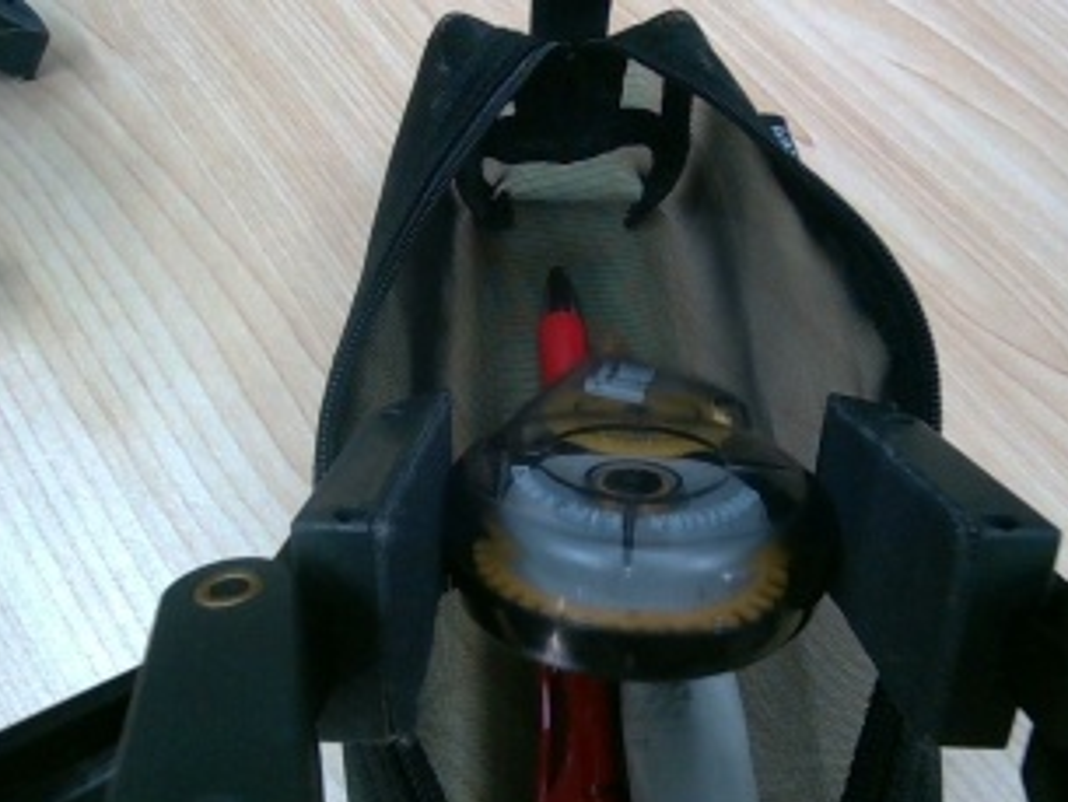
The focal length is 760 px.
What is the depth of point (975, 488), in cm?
7.5
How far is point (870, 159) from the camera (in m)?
0.226
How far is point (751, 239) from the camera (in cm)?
20.3
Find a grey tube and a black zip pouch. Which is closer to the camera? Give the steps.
Grey tube: pixel (684, 765), depth ≈ 14.0 cm
Black zip pouch: pixel (383, 299), depth ≈ 11.8 cm
Compare the depths: 11.8 < 14.0
Closer to the camera: black zip pouch
